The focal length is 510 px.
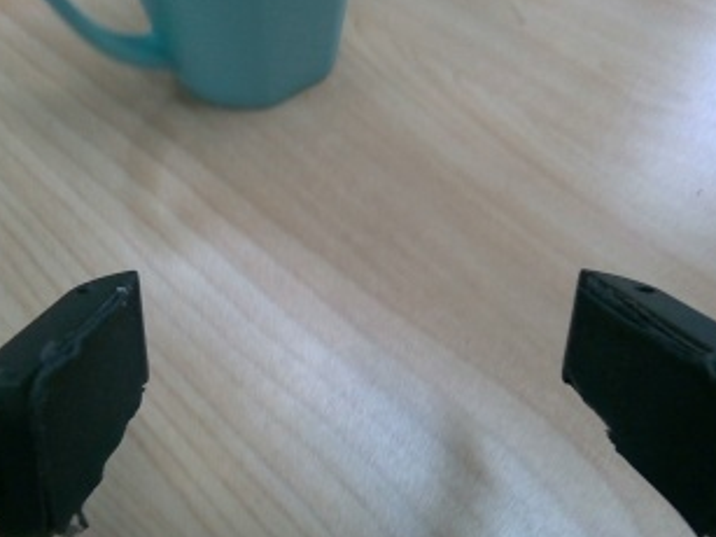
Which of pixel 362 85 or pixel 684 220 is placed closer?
pixel 684 220

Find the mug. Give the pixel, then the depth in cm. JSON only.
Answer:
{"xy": [250, 40], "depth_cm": 17.0}

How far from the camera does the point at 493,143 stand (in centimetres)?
19.4

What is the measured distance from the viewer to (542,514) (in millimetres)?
132

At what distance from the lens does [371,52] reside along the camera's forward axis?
216mm

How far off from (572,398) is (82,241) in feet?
0.52

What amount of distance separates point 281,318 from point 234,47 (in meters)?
0.10

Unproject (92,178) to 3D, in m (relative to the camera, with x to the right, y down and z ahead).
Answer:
(-0.095, -0.032, 0.173)

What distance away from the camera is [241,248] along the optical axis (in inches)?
6.42

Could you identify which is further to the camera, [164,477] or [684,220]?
[684,220]

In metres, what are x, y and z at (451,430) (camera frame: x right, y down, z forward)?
(0.025, 0.044, 0.140)

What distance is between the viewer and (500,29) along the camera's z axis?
0.750 ft

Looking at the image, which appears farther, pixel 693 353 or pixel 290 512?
pixel 290 512

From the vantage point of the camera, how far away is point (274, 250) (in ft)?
0.54

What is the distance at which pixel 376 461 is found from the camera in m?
0.14

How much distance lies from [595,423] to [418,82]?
0.14m

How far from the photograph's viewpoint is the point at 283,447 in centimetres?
13.4

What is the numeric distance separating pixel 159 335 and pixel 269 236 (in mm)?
47
